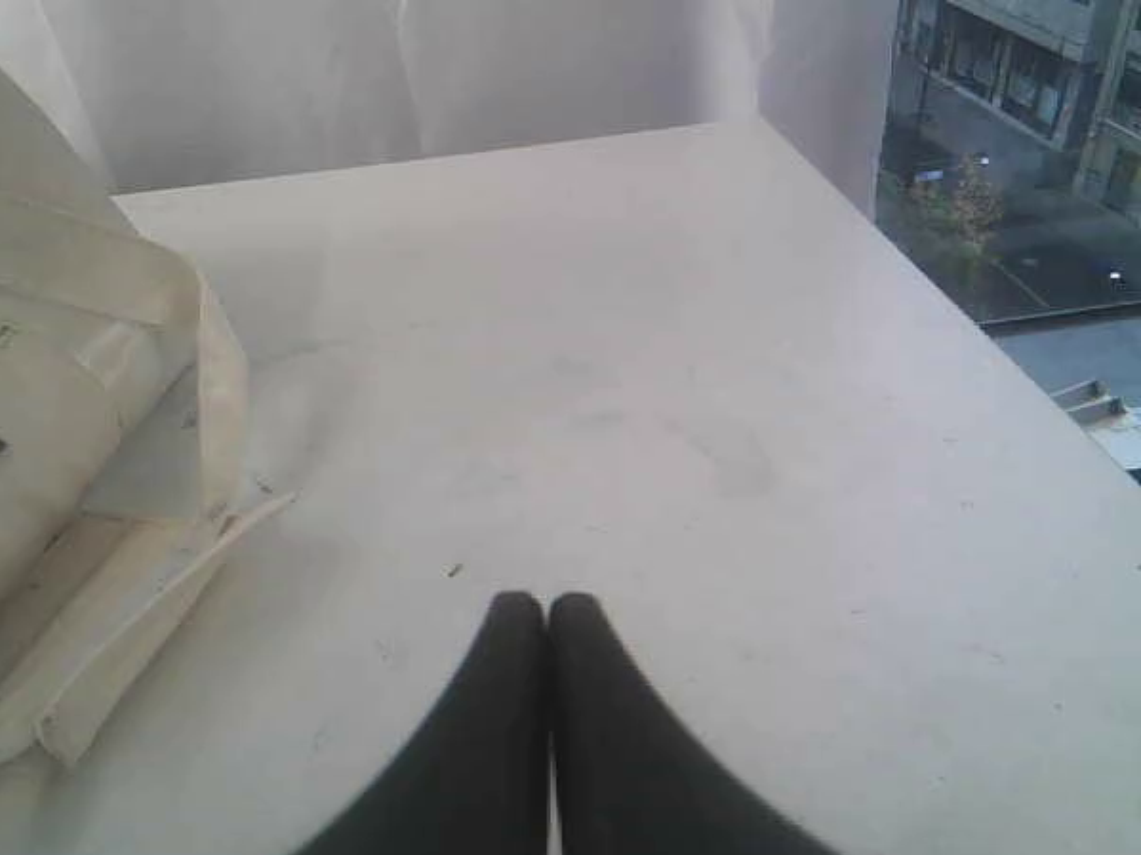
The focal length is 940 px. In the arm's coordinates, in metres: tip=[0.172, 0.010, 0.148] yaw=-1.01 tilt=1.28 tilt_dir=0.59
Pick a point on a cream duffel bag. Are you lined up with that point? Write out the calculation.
Cream duffel bag: pixel (84, 372)
Going straight down, the gripper lands: below the picture
Gap right in the picture ≈ -0.191 m
Gap up in the picture ≈ 0.249 m
Picture right, in the arm's axes = (cos(yaw), sin(yaw)) = (cos(-1.01), sin(-1.01)) = (0.532, -0.847)
Picture up, in the arm's axes = (-sin(yaw), cos(yaw)) = (0.847, 0.532)
Move = gap right · picture right + gap up · picture up = -0.191 · (0.532, -0.847) + 0.249 · (0.847, 0.532) = (0.109, 0.294) m
Goal = tip + move = (0.172, 0.010) + (0.109, 0.294) = (0.281, 0.304) m
Distance to move = √(0.109² + 0.294²) = 0.314 m
Lined up (within 0.02 m)? 0.314 ≥ 0.02, so no
